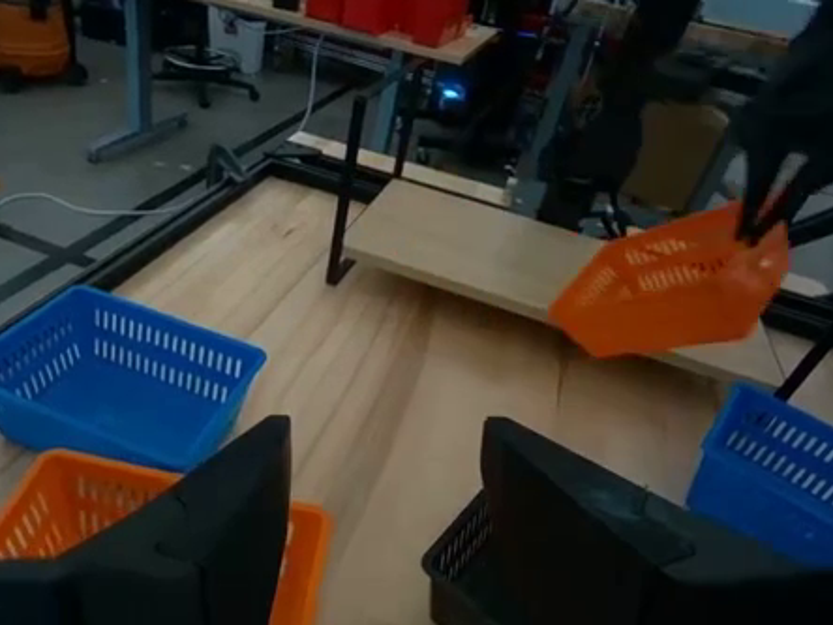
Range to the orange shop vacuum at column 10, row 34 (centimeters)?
319

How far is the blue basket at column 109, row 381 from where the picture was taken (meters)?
0.44

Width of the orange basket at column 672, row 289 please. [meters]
0.09

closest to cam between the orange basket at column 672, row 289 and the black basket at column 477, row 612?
black basket

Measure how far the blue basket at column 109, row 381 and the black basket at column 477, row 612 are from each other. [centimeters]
29

